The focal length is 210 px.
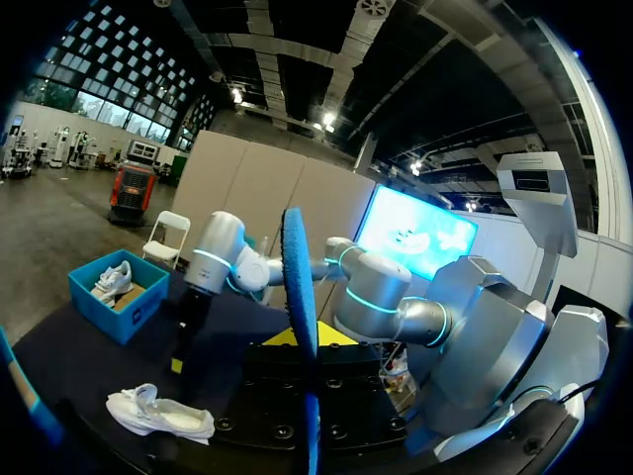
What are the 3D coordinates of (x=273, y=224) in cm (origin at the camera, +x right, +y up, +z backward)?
(-45.8, 20.7, -235.5)

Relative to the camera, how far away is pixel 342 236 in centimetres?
228.4

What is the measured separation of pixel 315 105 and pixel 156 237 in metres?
5.478

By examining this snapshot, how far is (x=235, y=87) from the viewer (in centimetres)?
520.0

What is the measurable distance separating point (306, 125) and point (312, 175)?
509.1 cm

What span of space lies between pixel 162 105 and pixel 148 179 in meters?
4.332

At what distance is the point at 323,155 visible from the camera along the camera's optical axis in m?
6.627

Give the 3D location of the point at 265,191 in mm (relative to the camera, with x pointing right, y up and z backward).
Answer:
(-554, 586, -2325)

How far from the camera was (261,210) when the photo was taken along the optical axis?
2353 millimetres

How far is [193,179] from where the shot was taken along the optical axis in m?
2.307

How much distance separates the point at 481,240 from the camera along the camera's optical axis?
1641mm

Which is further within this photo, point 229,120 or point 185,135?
point 229,120

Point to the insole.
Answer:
(297,277)

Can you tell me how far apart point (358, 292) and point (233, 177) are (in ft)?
7.779

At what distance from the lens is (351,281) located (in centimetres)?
42.6

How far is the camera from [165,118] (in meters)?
4.872

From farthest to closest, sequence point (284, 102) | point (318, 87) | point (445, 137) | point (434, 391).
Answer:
1. point (284, 102)
2. point (318, 87)
3. point (445, 137)
4. point (434, 391)

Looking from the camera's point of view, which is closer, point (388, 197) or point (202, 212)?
point (388, 197)
